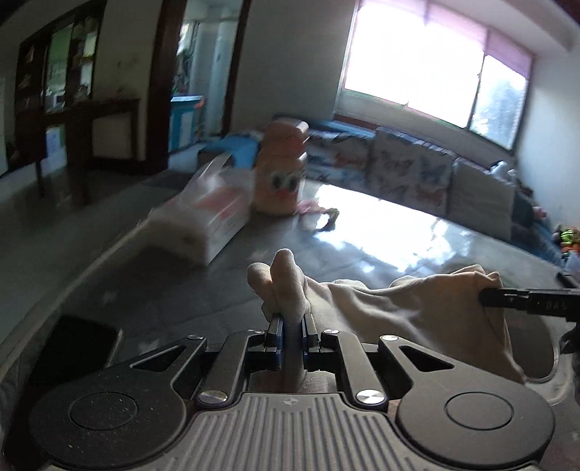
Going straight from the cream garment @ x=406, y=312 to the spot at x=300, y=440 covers 22.9 cm.
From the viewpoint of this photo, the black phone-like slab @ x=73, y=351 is 16.1 cm away.
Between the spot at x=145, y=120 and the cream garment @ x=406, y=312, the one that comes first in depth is the cream garment @ x=406, y=312.
